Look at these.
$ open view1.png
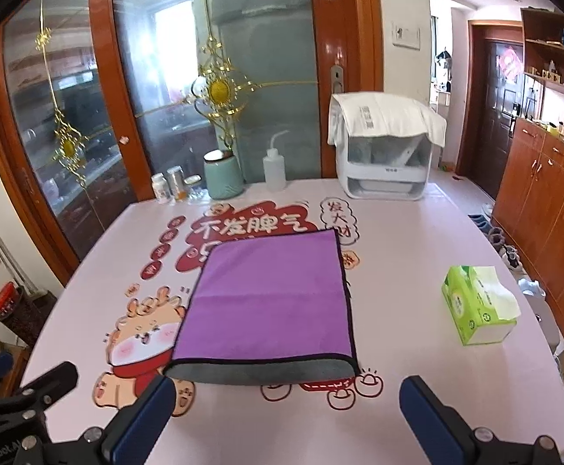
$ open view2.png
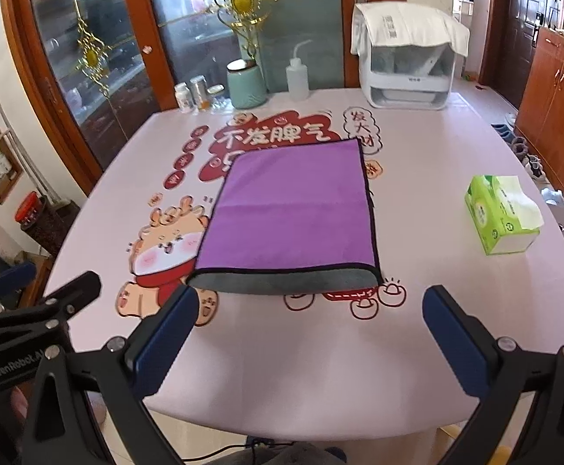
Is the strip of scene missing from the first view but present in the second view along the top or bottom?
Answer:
Bottom
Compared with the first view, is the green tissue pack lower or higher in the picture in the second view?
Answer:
Higher
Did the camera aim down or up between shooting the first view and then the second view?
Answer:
Down
